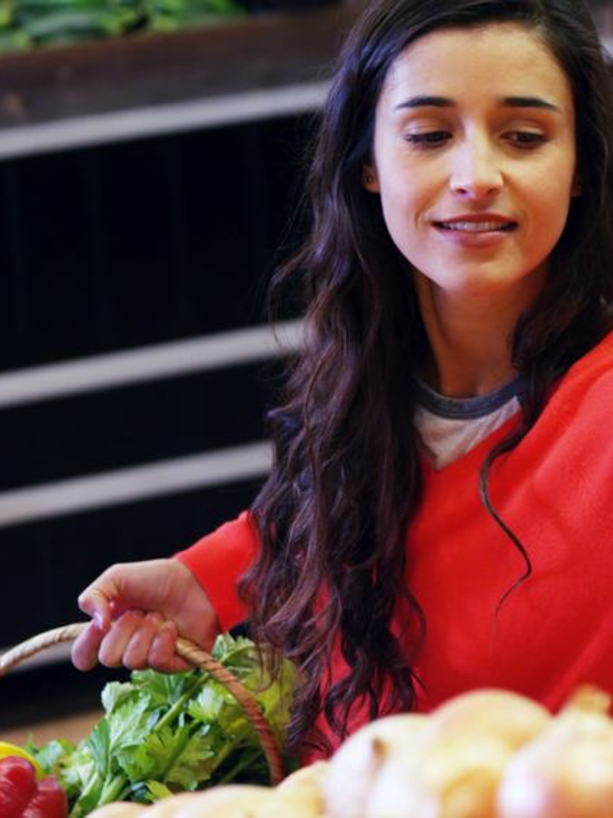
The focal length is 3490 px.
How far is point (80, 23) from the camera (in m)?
3.90
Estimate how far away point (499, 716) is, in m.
1.56
